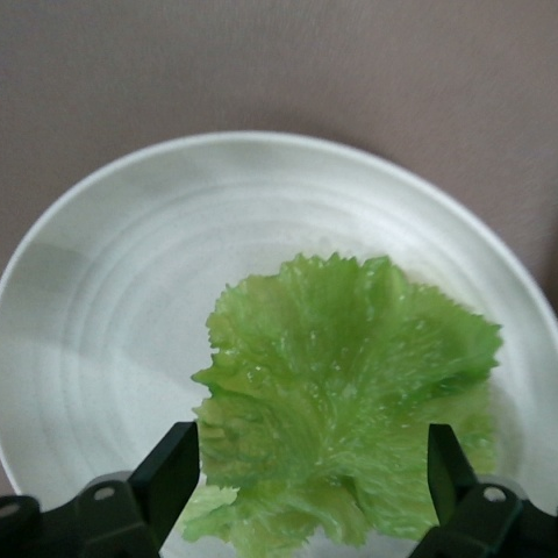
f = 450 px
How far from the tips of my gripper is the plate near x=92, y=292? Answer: 10.5 centimetres.
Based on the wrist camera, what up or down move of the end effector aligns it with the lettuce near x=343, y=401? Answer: I'd say 2.3 centimetres up.
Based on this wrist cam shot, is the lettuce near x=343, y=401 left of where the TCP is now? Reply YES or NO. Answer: NO
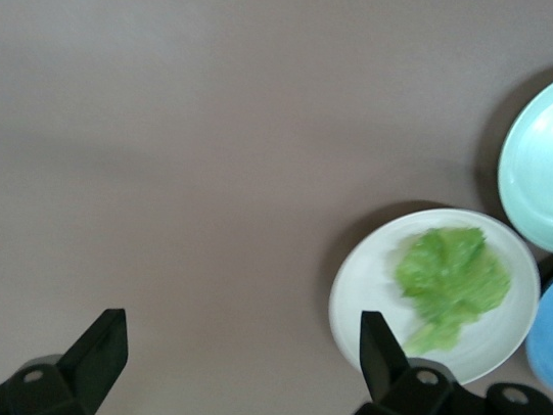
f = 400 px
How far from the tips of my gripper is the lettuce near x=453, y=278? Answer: 34.8 centimetres.
